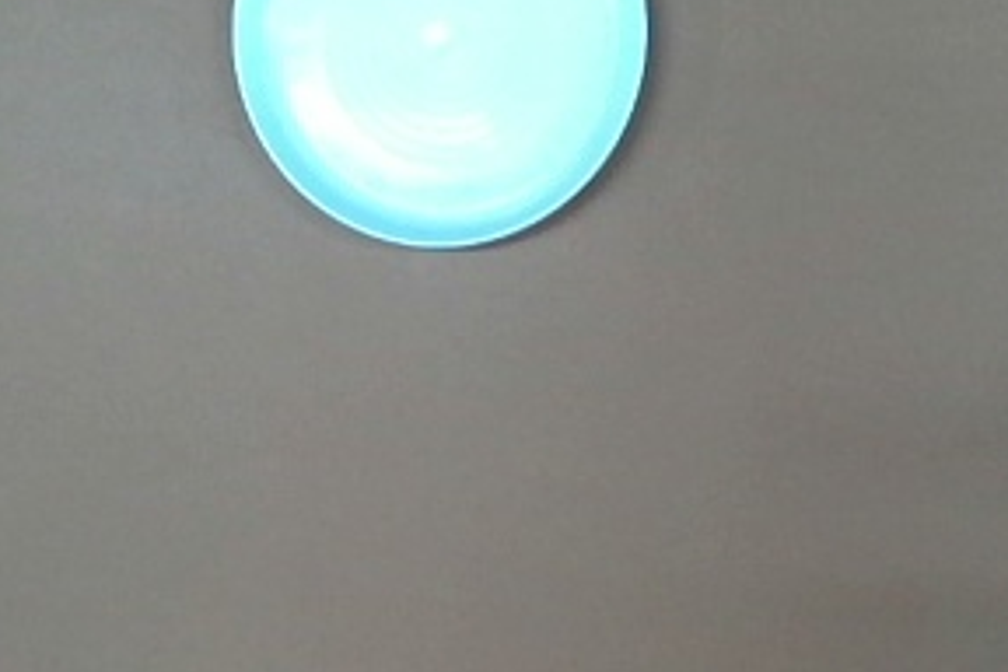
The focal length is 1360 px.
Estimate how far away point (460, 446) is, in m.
0.645
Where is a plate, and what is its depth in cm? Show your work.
Pixel: (435, 12)
Edge pixels: (232, 31), (645, 31)
Span in pixels = 645 - 232 = 413 px
True span ≈ 18.5 cm
Depth = focal length × true span / span in pixels = 1360 × 18.5 / 413 = 60.9 cm
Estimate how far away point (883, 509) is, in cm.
63.4
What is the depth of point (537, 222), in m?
0.624
